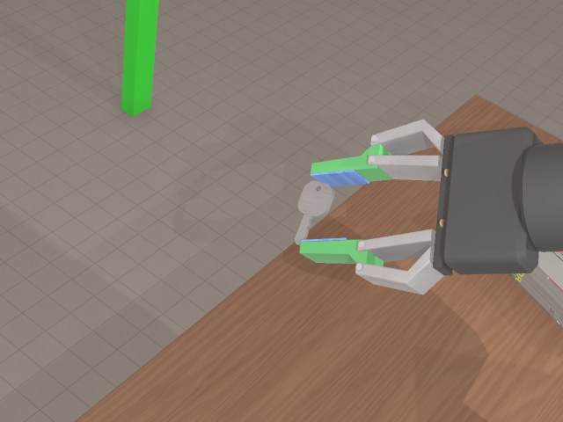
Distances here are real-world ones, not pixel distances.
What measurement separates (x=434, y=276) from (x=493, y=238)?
52 mm

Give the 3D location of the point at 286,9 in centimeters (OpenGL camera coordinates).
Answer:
(1.3, 52.6, -246.7)

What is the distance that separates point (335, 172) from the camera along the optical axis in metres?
0.650

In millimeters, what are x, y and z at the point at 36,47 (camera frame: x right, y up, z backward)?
(-562, 376, -2172)

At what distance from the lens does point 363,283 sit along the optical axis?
92.2cm

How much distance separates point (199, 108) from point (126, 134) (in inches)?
7.53

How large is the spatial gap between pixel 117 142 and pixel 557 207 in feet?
4.985

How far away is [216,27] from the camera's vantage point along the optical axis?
2.350 m

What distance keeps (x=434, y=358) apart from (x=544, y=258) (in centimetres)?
16.4

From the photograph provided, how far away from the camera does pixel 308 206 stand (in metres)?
0.666

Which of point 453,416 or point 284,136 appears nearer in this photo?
point 453,416

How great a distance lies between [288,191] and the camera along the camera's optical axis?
193.8 cm

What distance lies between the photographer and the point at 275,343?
85.0 centimetres

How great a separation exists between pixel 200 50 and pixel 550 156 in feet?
5.860

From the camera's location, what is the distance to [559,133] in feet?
7.360

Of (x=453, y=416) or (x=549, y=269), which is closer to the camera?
(x=453, y=416)

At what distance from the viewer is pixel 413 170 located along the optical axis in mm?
625

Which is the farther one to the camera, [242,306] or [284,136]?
[284,136]

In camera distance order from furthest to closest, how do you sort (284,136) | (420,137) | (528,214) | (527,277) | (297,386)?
(284,136), (527,277), (297,386), (420,137), (528,214)

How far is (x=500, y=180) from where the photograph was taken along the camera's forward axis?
57.6 centimetres

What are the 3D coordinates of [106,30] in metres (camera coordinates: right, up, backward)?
(-0.418, 0.433, -2.267)

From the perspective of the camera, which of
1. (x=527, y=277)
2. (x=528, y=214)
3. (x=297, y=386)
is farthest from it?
(x=527, y=277)

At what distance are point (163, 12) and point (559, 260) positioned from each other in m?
1.632
